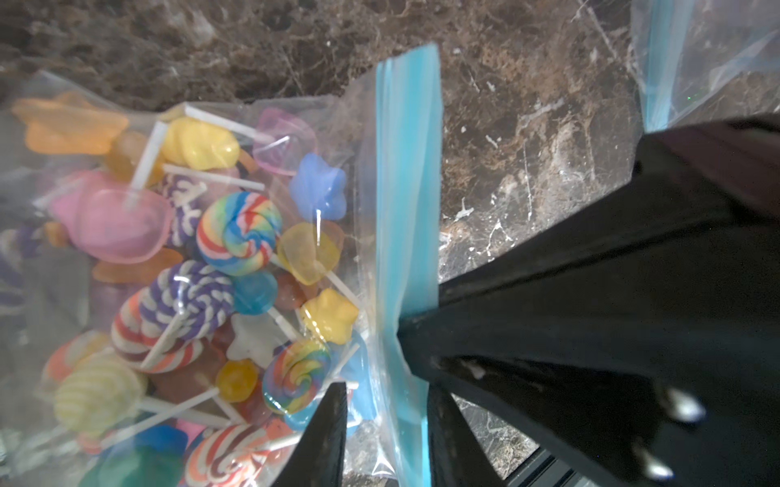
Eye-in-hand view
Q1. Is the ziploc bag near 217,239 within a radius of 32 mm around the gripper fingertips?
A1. No

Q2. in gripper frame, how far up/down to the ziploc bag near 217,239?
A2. Up: 48 mm

